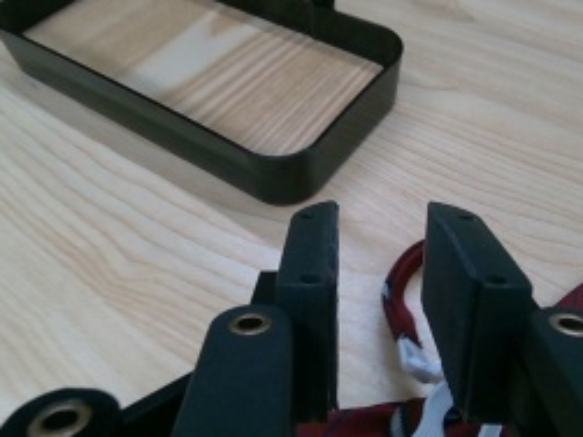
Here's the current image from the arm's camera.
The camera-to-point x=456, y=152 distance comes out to 8.8 in.
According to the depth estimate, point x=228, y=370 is 2.4 in from the camera.
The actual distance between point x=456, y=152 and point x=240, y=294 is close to 4.5 in.
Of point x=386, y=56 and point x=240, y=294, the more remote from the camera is point x=386, y=56.
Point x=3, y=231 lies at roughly 8.8 in from the camera.
